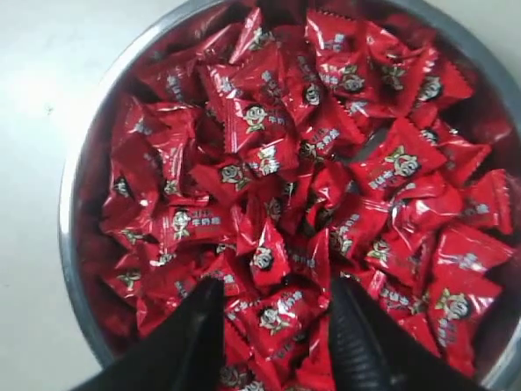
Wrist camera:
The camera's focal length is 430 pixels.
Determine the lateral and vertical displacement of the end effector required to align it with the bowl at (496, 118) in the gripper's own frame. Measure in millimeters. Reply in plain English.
To line the gripper up with the bowl at (496, 118) in its own frame, it should move 96 mm to the right and 36 mm up.
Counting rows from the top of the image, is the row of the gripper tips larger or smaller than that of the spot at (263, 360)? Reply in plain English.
The row number is smaller for the gripper tips.
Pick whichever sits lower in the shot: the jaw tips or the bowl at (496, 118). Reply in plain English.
In the shot, the jaw tips appear lower than the bowl at (496, 118).
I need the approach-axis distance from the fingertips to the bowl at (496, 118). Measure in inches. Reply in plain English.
In the gripper's forward direction, the gap from the tips to the bowl at (496, 118) measures 3.4 in.
